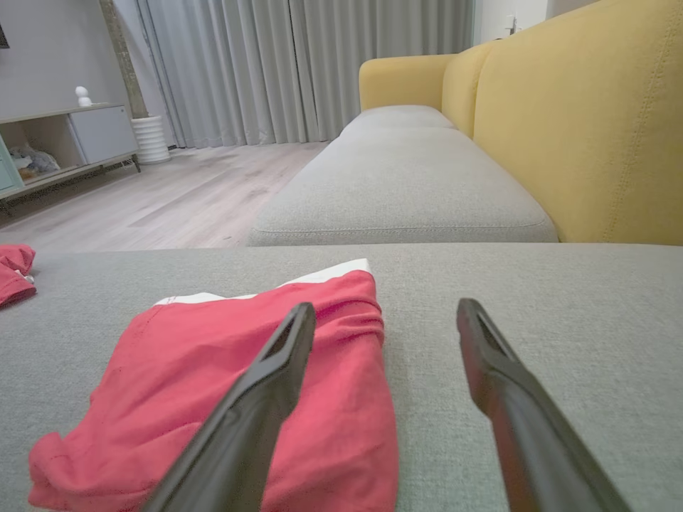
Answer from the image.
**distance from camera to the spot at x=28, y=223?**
About 203.0 centimeters.

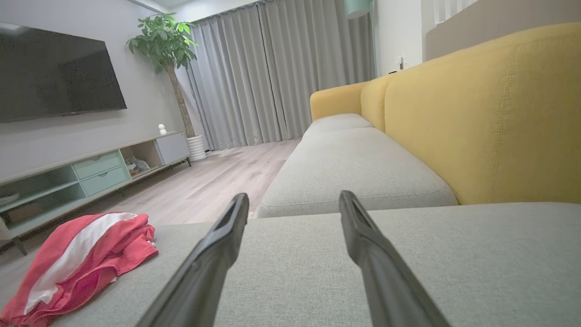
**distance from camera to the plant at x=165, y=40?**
About 288.4 centimeters.

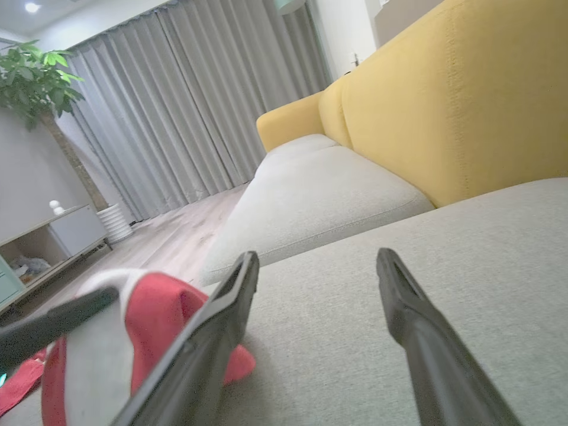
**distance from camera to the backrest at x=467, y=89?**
About 48.1 centimeters.

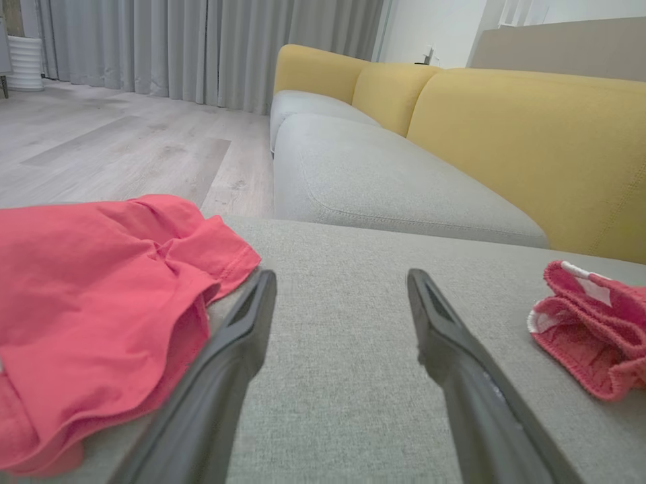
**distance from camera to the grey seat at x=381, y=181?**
About 68.8 centimeters.

